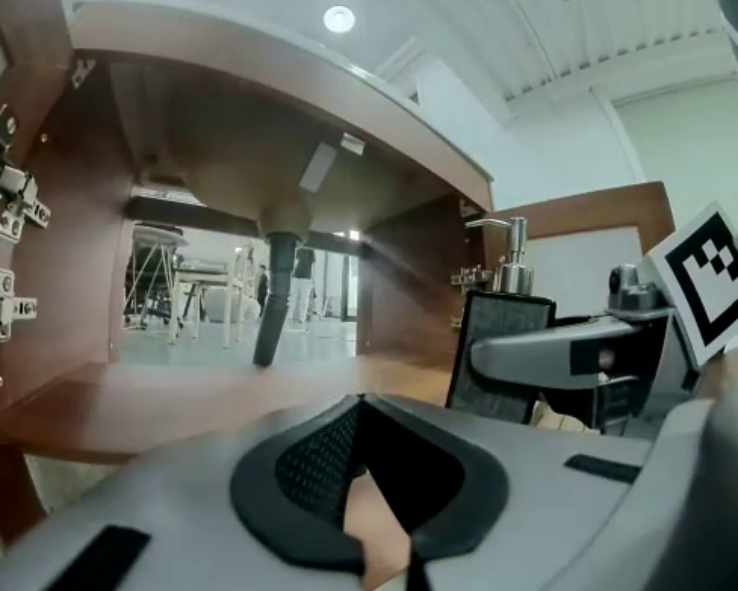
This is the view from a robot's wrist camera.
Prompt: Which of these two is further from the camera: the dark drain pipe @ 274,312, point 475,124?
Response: point 475,124

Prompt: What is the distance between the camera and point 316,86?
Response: around 151 mm

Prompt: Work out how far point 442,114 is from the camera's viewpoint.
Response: around 2758 mm

